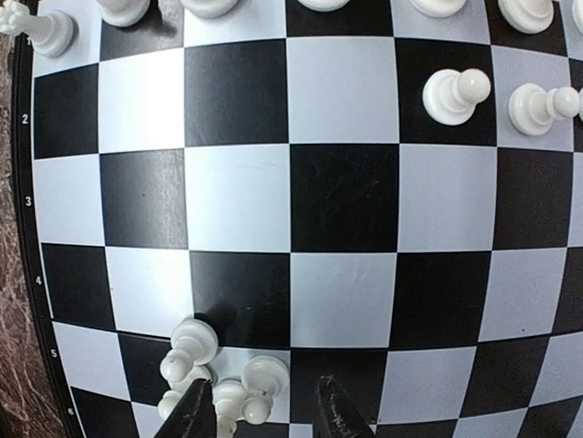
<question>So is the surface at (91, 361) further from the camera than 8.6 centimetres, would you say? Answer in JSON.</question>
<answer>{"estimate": true}</answer>
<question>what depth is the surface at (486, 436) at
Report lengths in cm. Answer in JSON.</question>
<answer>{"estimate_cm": 11}</answer>
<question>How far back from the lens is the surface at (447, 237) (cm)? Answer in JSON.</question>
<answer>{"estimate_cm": 10}</answer>
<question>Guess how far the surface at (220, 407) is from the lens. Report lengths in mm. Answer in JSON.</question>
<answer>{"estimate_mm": 111}</answer>
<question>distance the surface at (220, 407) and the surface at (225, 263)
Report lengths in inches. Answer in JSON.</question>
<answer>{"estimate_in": 2}</answer>
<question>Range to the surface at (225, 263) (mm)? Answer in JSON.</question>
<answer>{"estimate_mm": 109}</answer>
